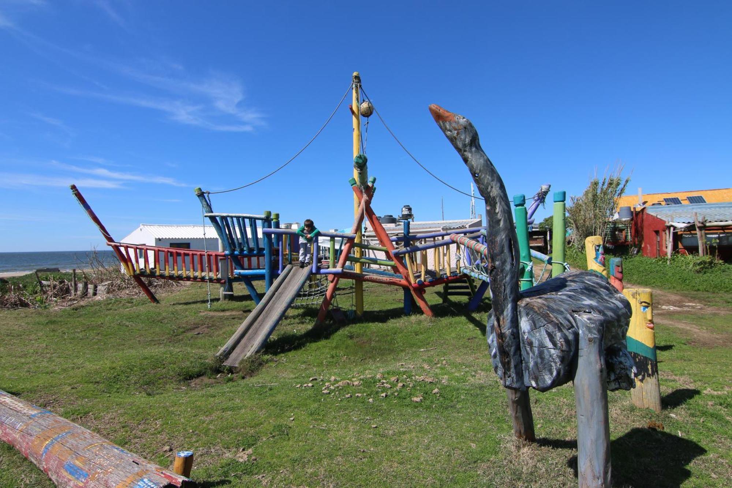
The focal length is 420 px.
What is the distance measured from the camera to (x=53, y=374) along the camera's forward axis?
6273 mm

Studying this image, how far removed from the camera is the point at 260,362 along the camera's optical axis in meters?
7.04

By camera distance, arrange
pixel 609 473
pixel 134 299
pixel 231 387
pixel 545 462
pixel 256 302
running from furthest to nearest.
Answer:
1. pixel 134 299
2. pixel 256 302
3. pixel 231 387
4. pixel 545 462
5. pixel 609 473

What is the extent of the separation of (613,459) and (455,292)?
732 cm

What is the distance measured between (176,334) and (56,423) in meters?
5.57

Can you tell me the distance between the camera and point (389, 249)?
31.0ft

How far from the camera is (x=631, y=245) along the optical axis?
69.7 ft

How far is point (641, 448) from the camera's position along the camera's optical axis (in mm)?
3740

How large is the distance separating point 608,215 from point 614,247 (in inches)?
69.6

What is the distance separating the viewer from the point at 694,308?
1130 cm

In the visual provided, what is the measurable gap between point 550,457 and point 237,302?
37.3 feet

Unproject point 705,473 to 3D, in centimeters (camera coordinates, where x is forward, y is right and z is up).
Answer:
(335, 272, -183)

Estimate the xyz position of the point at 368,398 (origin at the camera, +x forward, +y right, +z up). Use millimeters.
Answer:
(5098, 29, -1879)

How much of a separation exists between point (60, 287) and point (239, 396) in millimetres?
14296

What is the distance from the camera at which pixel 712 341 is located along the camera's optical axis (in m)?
7.95

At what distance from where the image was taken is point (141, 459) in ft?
10.7

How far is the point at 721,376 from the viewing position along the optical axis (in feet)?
18.1

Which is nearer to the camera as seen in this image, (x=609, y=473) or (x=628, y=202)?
(x=609, y=473)

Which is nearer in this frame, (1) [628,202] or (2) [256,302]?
(2) [256,302]

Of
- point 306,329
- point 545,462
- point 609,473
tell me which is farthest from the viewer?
point 306,329

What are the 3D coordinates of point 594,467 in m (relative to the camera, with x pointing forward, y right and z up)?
(2.47, 1.35, -1.32)

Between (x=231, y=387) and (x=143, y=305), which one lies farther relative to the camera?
(x=143, y=305)

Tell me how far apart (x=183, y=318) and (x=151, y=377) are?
4.94 meters
